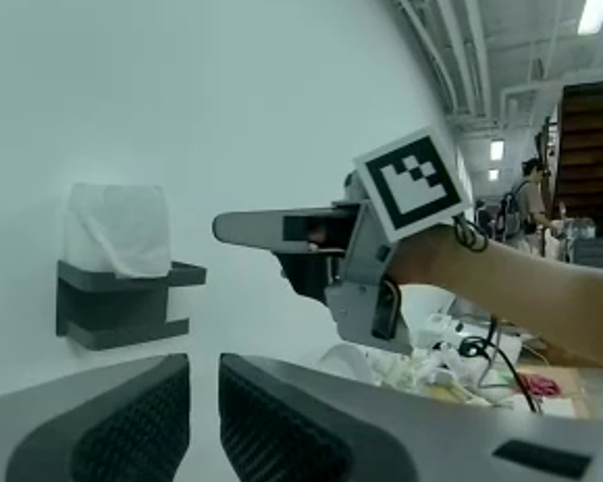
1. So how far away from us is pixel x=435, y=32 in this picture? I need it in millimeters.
2128
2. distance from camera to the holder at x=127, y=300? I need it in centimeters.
38.5
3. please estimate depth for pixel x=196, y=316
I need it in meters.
0.512
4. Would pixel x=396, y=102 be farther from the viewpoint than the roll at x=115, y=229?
yes
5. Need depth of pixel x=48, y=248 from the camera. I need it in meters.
0.291
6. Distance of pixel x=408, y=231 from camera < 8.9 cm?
no
